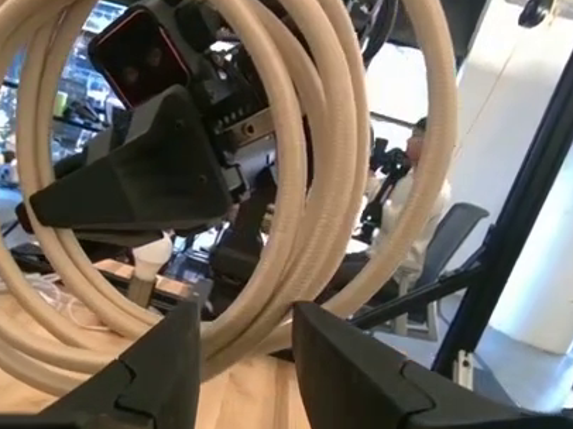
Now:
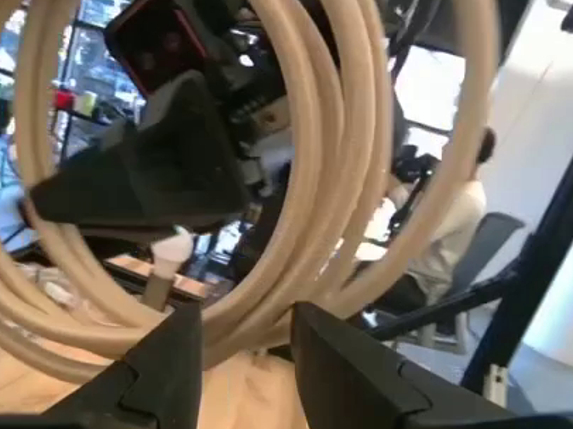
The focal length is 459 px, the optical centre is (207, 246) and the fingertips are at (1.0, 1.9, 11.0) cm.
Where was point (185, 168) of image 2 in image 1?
[172, 176]
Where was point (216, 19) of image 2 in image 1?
[196, 36]
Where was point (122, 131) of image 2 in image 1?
[110, 140]
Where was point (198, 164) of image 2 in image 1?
[183, 172]
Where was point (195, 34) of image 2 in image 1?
[176, 50]
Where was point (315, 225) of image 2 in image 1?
[306, 229]
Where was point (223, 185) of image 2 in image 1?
[208, 192]
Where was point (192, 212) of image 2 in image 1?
[179, 217]
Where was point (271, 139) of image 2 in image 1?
[249, 147]
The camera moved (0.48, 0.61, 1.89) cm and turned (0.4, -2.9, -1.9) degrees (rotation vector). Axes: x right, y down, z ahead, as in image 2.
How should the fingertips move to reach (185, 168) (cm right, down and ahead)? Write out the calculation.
Same point in image 1: (172, 176)
Lens distortion: small
With the camera's turn undone = (172, 176) rotated by (-0.4, 2.9, 1.9) degrees = (198, 179)
Shift in x = 198 − 185 = 13 px
Pixels from centre = 198 − 207 = -9 px
Depth = (focal length × move right − pixels from centre × move ahead) / shift = (459 × 0.48 − (-9) × 1.89) / 13 = (220.32 − (-17.01)) / 13 = 237.33 / 13 = 18.3 cm
Right of the camera = (x − centre x) × depth / focal length = (185 − 207) × 18.3 / 459 = -0.9 cm
Down from the camera = (y − centre y) × depth / focal length = (168 − 246) × 18.3 / 459 = -3.1 cm
From the fingertips = (right, down, depth) − fingertips = (-0.9, -3.1, 18.3) − (1.0, 1.9, 11.0) = (-1.9, -5.0, 7.3) cm
Is that point where the fingertips would close? no
